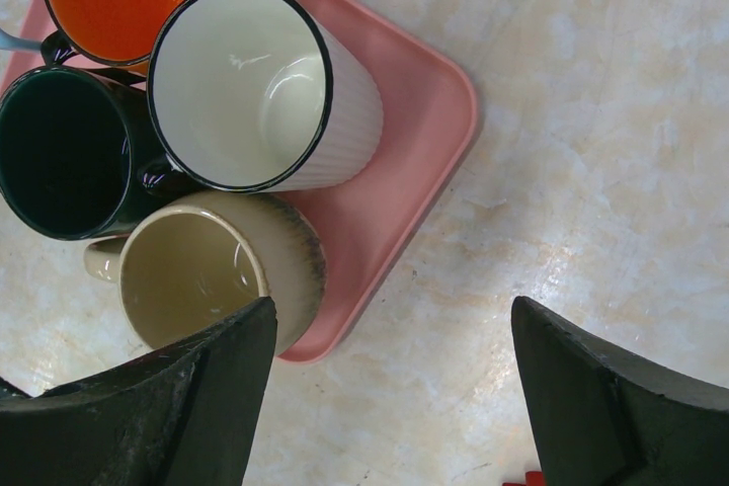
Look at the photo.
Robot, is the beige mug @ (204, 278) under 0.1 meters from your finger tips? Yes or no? no
